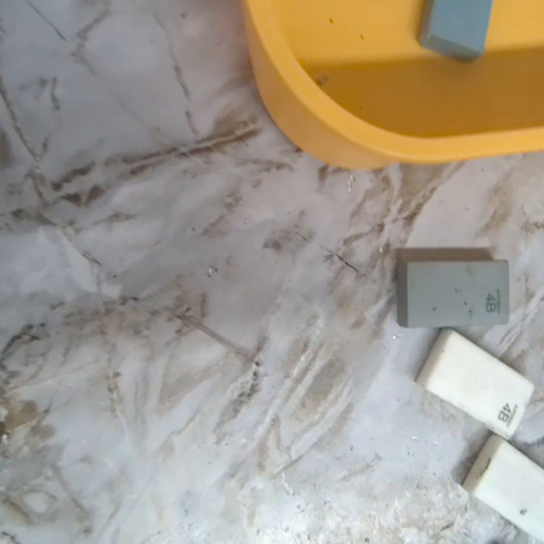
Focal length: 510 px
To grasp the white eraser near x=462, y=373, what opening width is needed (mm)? about 24 millimeters
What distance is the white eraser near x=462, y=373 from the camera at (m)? about 0.201 meters
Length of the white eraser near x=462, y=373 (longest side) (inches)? about 1.8 inches
